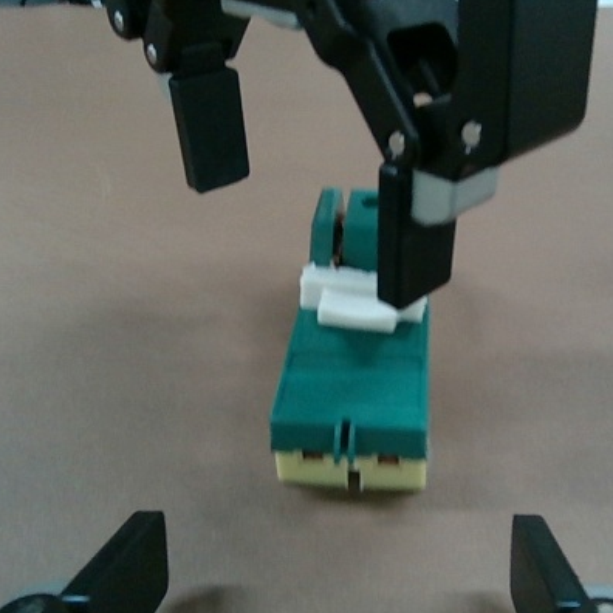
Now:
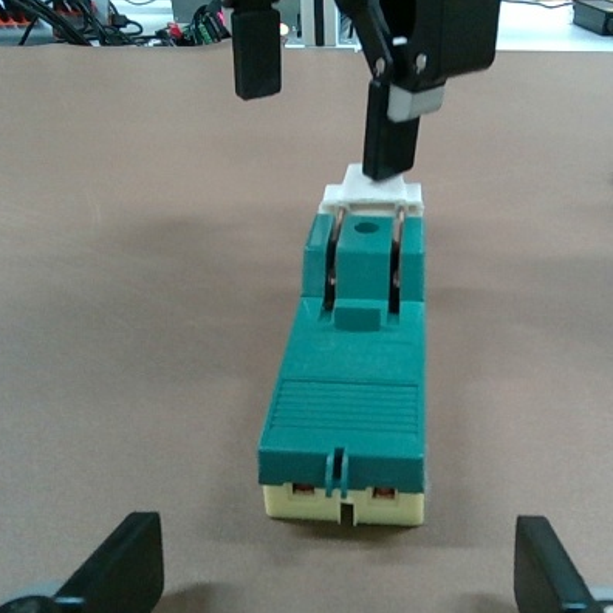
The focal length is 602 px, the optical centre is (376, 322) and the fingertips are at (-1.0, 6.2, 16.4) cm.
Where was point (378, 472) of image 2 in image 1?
[383, 443]
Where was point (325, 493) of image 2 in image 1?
[333, 460]
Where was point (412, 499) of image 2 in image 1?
[415, 465]
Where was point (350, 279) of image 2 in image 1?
[356, 253]
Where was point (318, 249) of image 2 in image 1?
[324, 225]
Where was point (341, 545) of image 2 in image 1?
[348, 508]
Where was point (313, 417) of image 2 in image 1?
[321, 389]
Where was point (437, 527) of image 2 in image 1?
[438, 490]
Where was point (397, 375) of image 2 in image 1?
[401, 348]
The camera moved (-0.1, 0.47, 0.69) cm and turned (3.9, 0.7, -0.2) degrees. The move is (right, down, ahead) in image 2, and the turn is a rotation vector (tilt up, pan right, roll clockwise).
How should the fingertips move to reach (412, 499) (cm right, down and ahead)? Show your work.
In image 1: (415, 465)
Lens distortion: small
Corrected for the turn = (415, 465) rotated by (-3.9, -0.7, 0.2) degrees = (408, 509)
Parallax in y = 509 - 499 = 10 px
Pixels from centre = 509 - 322 = 187 px
Depth = (focal length * move down - pixels from centre * move ahead) / parallax = (602 * 0.47 - 187 * 0.69) / 10 = (282.94 - 129.03) / 10 = 153.91 / 10 = 15.4 cm
Right of the camera = (x - centre x) * depth / focal length = (412 - 376) * 15.4 / 602 = 0.9 cm
Down from the camera = (y - centre y) * depth / focal length = (499 - 322) * 15.4 / 602 = 4.5 cm
Offset = (right, down, depth) - fingertips = (0.9, 4.5, 15.4) - (-1.0, 6.2, 16.4) = (1.9, -1.7, -1.0) cm
Between the fingers? maybe
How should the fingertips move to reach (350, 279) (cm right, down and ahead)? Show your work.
In image 1: (356, 253)
Lens distortion: small
Corrected for the turn = (356, 253) rotated by (-3.9, -0.7, 0.2) degrees = (349, 294)
Parallax in y = 294 - 279 = 15 px
Pixels from centre = 294 - 322 = -28 px
Depth = (focal length * move down - pixels from centre * move ahead) / parallax = (602 * 0.47 - (-28) * 0.69) / 15 = (282.94 - (-19.32)) / 15 = 302.26 / 15 = 20.2 cm
Right of the camera = (x - centre x) * depth / focal length = (350 - 376) * 20.2 / 602 = -0.9 cm
Down from the camera = (y - centre y) * depth / focal length = (279 - 322) * 20.2 / 602 = -1.4 cm
Offset = (right, down, depth) - fingertips = (-0.9, -1.4, 20.2) - (-1.0, 6.2, 16.4) = (0.1, -7.6, 3.8) cm
Between the fingers? no
